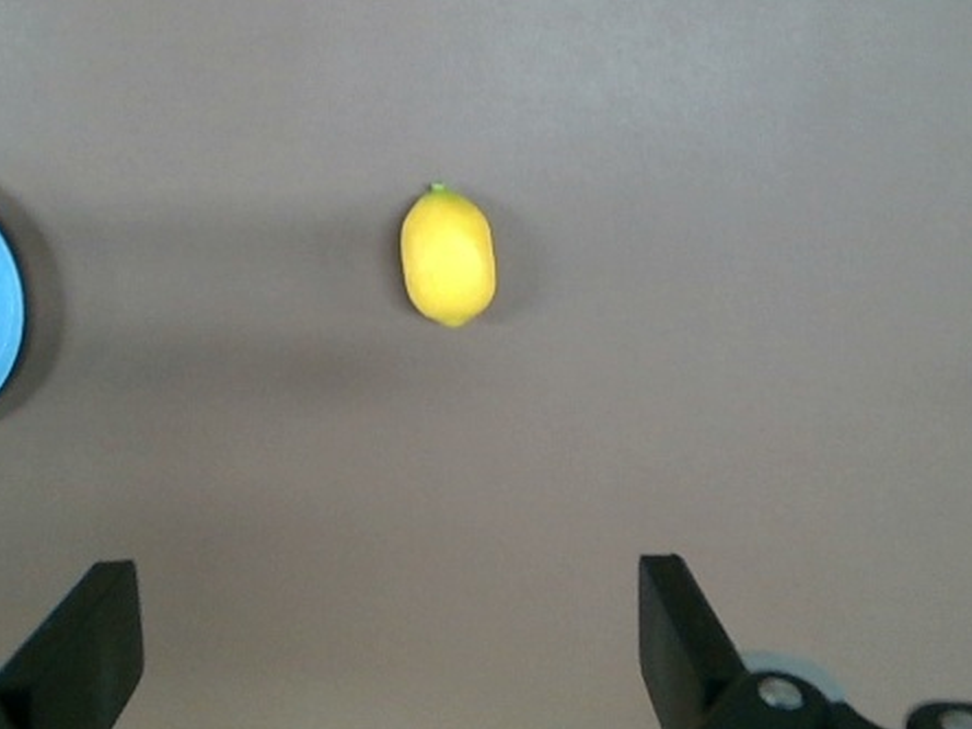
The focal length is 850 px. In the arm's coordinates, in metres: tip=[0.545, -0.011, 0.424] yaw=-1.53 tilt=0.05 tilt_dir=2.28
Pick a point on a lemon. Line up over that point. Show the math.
Lemon: pixel (445, 244)
Spot straight below the gripper: (449, 268)
Gap right in the image ~ -0.002 m
Gap up in the image ~ 0.015 m
Image right, in the arm's axes = (cos(yaw), sin(yaw)) = (cos(-1.53), sin(-1.53)) = (0.041, -0.999)
Image up, in the arm's axes = (-sin(yaw), cos(yaw)) = (0.999, 0.041)
Move = gap right * image right + gap up * image up = -0.002 * (0.041, -0.999) + 0.015 * (0.999, 0.041) = (0.015, 0.003) m
Goal = tip + move = (0.545, -0.011) + (0.015, 0.003) = (0.560, -0.008) m
Distance to move = sqrt(0.015**2 + 0.003**2) = 0.015 m
Lined up to begin with (within 0.02 m)? 0.015 < 0.02, so yes
